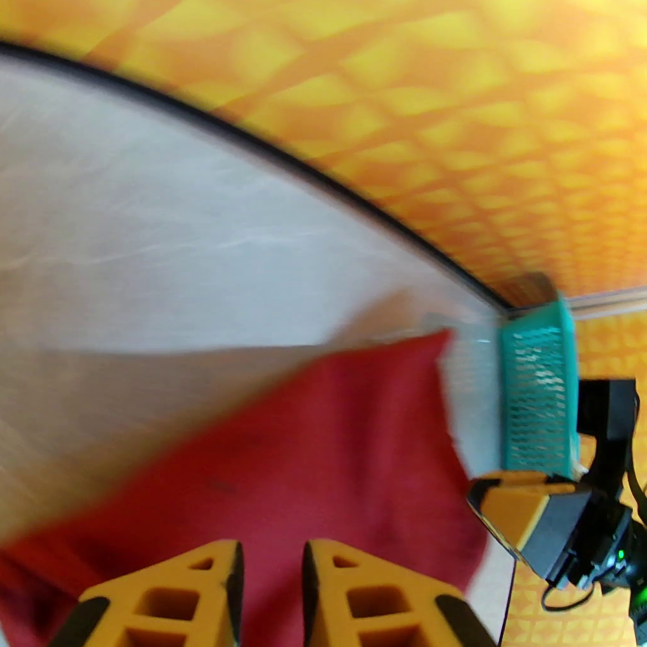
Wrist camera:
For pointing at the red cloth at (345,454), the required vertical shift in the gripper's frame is down.
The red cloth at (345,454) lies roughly 4.8 inches from the fingertips.
